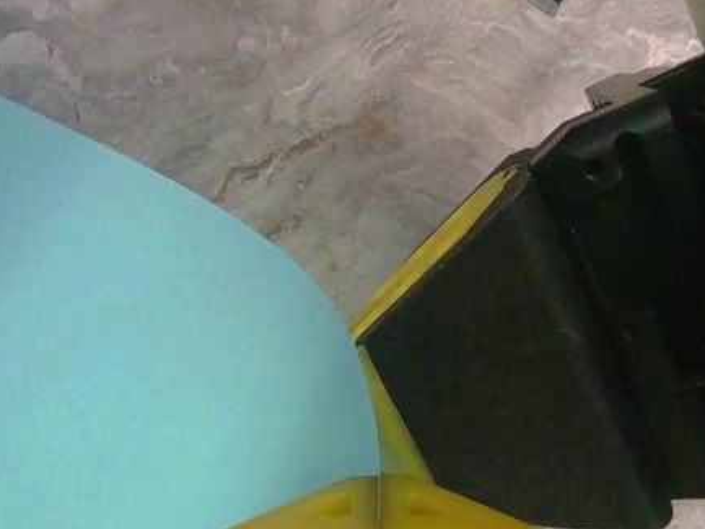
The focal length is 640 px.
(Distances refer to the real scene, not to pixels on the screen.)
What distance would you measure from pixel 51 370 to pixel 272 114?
79 mm

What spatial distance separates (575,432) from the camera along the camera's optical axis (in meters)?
0.097

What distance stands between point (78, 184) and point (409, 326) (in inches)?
3.03

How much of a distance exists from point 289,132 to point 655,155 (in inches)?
3.81

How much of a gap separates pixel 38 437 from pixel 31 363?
0.046 ft

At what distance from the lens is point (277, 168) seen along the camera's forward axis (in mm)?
160

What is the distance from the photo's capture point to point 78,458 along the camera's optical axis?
0.123 meters

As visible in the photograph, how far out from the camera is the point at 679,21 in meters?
0.248

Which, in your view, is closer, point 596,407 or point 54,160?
point 596,407

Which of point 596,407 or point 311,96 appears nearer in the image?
point 596,407

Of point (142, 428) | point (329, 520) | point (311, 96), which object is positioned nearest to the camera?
point (329, 520)

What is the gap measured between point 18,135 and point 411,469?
0.100m

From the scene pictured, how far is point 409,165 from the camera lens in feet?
0.586

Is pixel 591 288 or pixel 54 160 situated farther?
pixel 54 160

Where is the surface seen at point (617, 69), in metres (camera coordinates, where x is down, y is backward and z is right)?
(-0.070, -0.226, 0.095)

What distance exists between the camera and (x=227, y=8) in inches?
6.23

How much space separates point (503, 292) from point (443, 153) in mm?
98

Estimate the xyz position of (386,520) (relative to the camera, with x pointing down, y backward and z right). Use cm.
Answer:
(3.0, -7.6, 0.4)

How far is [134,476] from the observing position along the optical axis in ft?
0.401

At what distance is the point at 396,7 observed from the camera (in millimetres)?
183

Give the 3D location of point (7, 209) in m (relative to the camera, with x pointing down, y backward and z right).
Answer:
(-0.011, -0.126, -0.068)

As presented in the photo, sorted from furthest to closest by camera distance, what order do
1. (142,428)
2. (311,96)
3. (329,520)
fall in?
(311,96) > (142,428) > (329,520)

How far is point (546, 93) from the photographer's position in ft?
0.681
